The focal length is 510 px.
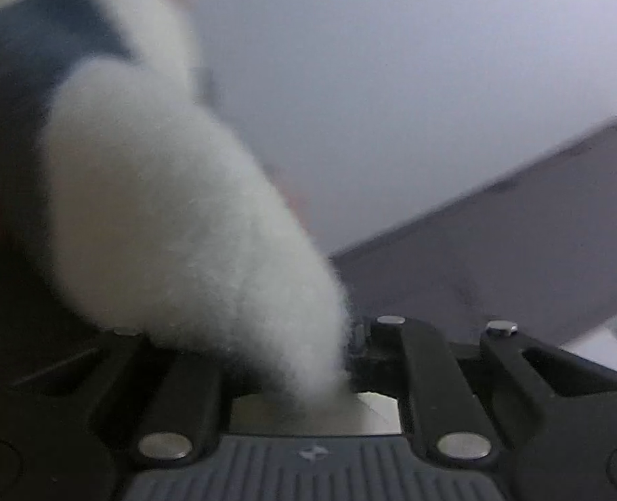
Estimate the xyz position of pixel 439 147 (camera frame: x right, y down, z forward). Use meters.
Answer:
(0.530, -0.411, 1.970)

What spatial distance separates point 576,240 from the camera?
1.692 metres

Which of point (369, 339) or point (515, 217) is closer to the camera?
point (369, 339)

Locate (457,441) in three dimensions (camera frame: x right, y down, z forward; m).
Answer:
(0.020, 0.027, 0.064)

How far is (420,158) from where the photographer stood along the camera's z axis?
1.994 metres

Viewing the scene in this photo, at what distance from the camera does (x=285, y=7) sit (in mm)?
1593

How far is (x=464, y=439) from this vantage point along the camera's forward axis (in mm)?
65

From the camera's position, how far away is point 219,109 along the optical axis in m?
1.790

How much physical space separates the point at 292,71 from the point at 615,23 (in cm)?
141.0

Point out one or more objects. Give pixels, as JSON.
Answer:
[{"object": "white fleece garment", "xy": [175, 193]}]

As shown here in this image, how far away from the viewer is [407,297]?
1815 mm

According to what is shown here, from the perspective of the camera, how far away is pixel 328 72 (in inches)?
68.91

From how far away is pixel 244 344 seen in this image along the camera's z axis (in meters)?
0.095

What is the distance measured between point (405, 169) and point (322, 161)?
1.132 ft

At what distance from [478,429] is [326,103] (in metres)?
1.845

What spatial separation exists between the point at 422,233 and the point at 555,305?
660 millimetres

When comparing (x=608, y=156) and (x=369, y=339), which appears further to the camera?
(x=608, y=156)

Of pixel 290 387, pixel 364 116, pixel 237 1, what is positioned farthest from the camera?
pixel 364 116
